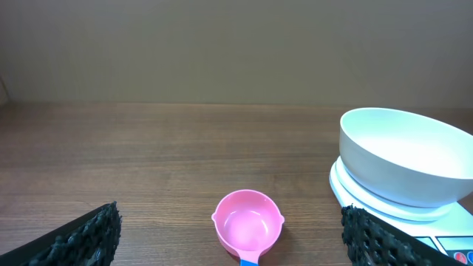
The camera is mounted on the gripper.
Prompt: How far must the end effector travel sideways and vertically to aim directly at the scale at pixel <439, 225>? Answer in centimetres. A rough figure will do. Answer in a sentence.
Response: I'd say 24 centimeters right and 15 centimeters down.

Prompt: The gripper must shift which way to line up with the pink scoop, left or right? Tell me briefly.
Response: Going by the photo, right.

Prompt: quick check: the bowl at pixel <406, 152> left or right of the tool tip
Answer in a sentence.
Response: For the bowl at pixel <406, 152>, it's right.

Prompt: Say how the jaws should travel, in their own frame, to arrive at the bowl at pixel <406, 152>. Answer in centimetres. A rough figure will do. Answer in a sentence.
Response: The gripper should go 26 centimeters right, 11 centimeters down and 24 centimeters forward.

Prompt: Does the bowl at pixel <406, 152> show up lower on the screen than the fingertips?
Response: No.

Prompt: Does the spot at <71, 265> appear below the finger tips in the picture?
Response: Yes.

